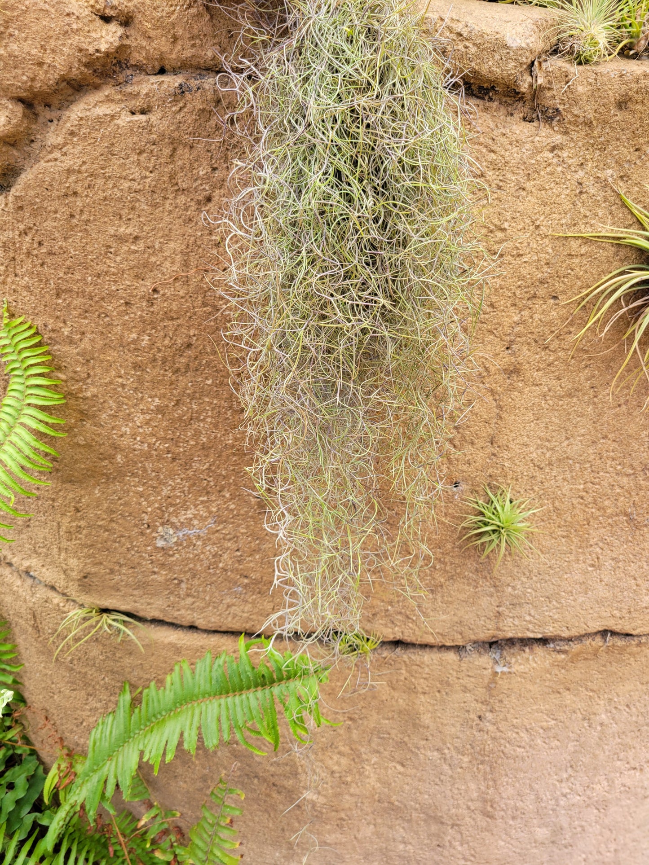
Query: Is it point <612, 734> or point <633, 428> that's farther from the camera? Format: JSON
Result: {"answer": "point <612, 734>"}
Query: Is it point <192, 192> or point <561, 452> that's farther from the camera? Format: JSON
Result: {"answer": "point <561, 452>"}
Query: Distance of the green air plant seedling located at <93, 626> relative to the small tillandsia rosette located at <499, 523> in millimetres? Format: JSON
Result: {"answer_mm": 466}
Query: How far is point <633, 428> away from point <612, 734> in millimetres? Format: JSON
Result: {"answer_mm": 396}
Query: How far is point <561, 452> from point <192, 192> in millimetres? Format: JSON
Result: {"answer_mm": 455}
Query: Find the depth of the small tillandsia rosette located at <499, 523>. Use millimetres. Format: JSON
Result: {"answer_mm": 678}
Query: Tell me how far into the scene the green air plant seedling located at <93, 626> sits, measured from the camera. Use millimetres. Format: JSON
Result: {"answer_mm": 723}
